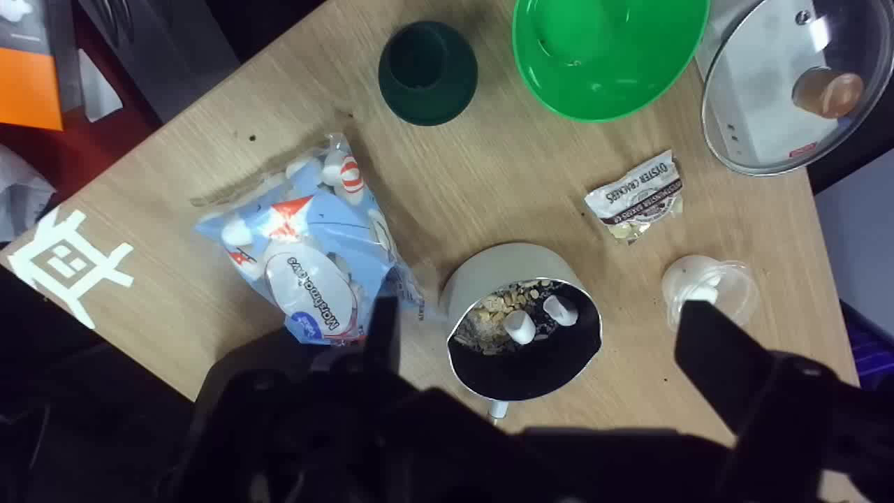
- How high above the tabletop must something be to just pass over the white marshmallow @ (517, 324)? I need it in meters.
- 0.034 m
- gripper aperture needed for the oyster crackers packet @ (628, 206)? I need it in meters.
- 0.093 m
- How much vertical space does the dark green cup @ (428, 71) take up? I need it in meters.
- 0.067 m
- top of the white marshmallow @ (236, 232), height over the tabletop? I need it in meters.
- 0.057 m
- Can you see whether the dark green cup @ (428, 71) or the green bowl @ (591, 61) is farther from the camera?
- the green bowl
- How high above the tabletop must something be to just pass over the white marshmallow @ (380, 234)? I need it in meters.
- 0.054 m
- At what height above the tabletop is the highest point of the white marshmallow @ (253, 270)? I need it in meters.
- 0.060 m
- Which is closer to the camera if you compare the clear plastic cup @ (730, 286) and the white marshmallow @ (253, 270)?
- the white marshmallow
